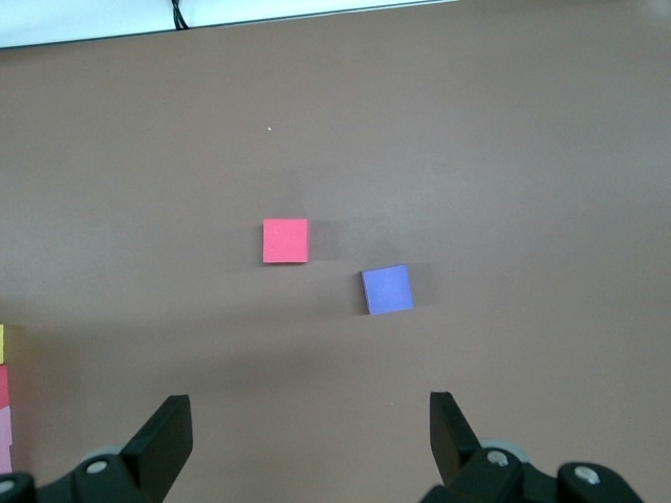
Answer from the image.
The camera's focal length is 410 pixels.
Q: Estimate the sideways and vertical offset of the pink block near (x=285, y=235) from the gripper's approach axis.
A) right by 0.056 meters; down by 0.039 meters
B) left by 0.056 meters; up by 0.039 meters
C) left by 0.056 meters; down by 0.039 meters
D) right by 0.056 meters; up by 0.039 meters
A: B)
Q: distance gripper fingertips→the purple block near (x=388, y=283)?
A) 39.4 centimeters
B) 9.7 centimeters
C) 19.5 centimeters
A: A)
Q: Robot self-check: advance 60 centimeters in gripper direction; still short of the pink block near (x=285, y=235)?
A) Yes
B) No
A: B)
